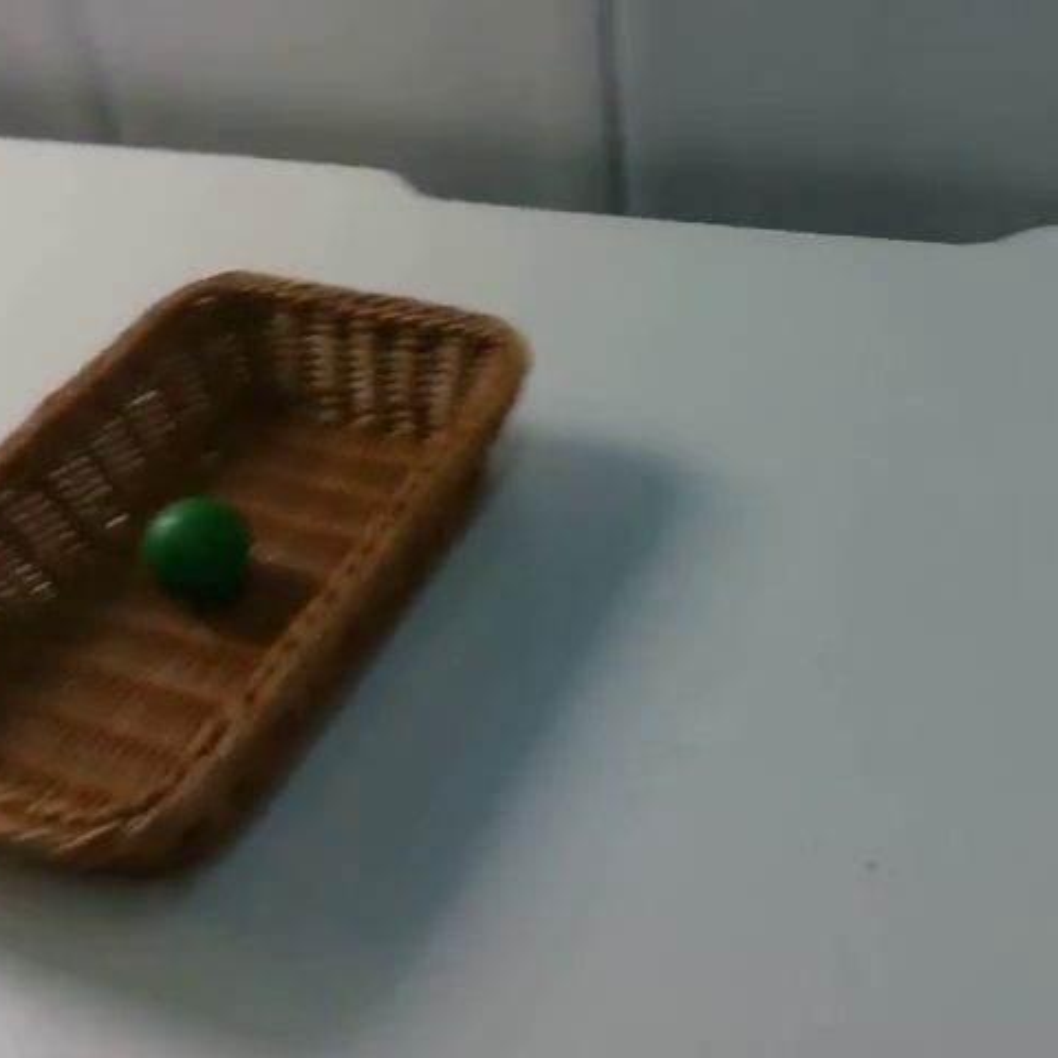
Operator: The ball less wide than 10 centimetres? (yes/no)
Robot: yes
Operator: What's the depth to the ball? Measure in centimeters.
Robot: It's roughly 55.8 centimetres from the lens.
